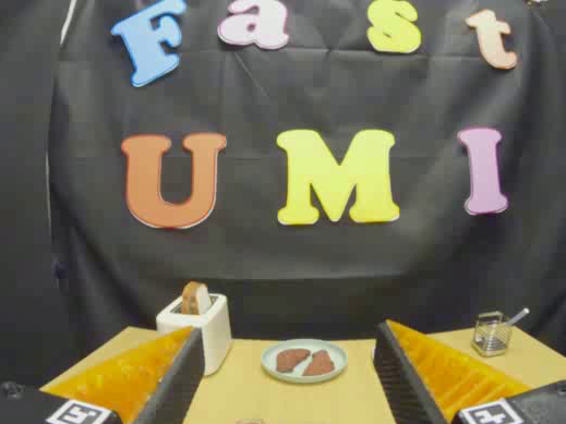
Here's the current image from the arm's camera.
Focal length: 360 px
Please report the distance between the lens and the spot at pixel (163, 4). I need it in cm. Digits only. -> 102
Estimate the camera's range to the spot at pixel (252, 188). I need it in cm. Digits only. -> 99
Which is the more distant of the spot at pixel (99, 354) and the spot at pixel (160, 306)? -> spot at pixel (160, 306)
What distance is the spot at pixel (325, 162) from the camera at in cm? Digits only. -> 99
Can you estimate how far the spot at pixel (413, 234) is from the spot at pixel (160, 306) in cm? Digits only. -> 78
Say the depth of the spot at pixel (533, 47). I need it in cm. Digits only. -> 97
